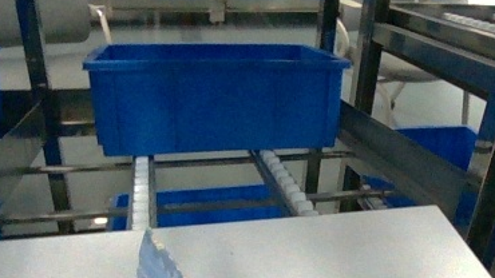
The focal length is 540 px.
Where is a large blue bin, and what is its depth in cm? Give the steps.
Pixel: (166, 98)
Edge pixels: (92, 100), (339, 100)
Span in the image = 339 - 92 = 247 px
Actual span ~ 43.8 cm
Distance from the camera = focal length * actual span / span in the image = 540 * 43.8 / 247 = 95.8 cm
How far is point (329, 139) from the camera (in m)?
1.030
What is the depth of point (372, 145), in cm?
105.1
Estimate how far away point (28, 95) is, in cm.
116.1
